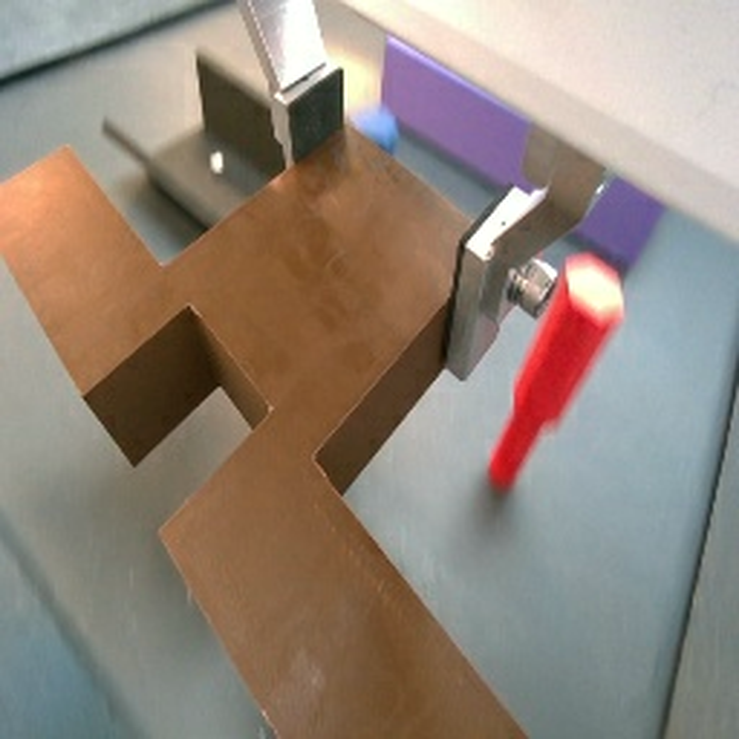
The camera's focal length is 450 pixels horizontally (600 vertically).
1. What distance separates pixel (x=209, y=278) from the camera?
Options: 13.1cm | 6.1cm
13.1cm
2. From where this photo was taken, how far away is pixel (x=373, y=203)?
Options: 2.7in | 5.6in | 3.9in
5.6in
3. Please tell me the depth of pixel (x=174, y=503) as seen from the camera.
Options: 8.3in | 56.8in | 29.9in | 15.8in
8.3in
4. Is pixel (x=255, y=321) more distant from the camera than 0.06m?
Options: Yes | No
Yes
